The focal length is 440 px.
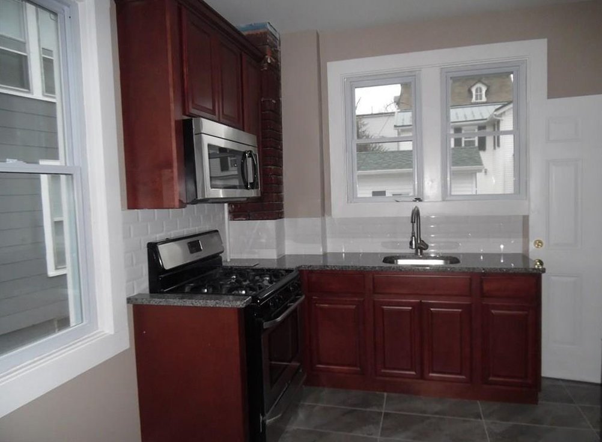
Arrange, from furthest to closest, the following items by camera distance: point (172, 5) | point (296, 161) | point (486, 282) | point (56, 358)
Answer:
point (296, 161)
point (486, 282)
point (172, 5)
point (56, 358)

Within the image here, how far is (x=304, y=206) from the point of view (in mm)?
3488

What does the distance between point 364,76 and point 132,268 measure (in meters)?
2.28

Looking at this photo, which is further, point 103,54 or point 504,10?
point 504,10

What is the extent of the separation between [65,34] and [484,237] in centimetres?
296

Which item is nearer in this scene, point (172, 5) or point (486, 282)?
point (172, 5)

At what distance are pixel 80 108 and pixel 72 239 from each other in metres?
0.61

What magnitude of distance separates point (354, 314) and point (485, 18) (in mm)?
2340

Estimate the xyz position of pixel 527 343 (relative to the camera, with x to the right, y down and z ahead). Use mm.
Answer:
(1412, 765, 2719)

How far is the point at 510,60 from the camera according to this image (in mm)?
3164

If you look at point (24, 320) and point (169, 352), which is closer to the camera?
point (24, 320)

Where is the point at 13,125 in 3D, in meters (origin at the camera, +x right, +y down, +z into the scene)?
(-1.15, -0.38, 1.74)

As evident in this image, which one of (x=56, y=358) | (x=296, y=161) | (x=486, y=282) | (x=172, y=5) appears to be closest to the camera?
(x=56, y=358)

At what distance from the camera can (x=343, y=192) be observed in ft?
11.5

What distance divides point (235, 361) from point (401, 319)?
127 centimetres

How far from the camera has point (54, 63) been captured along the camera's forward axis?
1938 mm

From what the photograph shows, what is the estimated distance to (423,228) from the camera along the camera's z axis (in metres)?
3.41

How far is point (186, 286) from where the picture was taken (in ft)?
8.09

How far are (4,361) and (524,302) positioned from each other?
2.72 m

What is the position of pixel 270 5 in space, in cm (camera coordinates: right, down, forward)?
(-21, -145, 293)

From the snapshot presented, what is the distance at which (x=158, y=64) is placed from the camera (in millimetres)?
2168

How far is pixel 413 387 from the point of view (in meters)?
2.93

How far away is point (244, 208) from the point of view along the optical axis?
339 centimetres
